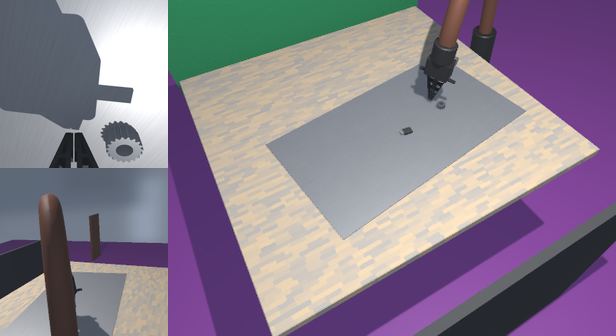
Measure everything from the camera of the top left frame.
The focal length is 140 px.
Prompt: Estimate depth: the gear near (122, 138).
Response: Around 10.5 centimetres.

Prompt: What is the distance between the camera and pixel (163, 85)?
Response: Around 9.9 centimetres.

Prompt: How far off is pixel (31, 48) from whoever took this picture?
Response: Around 9.4 centimetres.

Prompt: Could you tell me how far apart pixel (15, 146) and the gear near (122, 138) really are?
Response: Around 10.5 centimetres.

